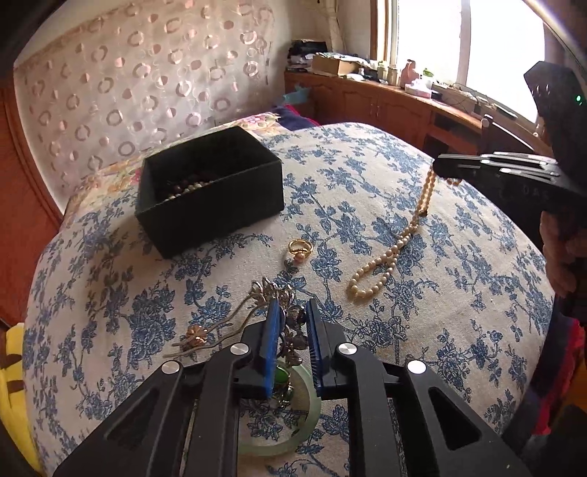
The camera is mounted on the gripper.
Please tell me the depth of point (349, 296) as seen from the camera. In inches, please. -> about 6.4 in
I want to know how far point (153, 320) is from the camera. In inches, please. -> about 5.8 in
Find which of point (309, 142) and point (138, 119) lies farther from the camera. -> point (138, 119)
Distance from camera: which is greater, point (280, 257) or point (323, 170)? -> point (323, 170)
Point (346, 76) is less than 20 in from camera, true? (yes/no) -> no
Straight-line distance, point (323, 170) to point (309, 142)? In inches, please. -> about 3.7 in
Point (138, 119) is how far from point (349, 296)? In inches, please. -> about 82.7 in
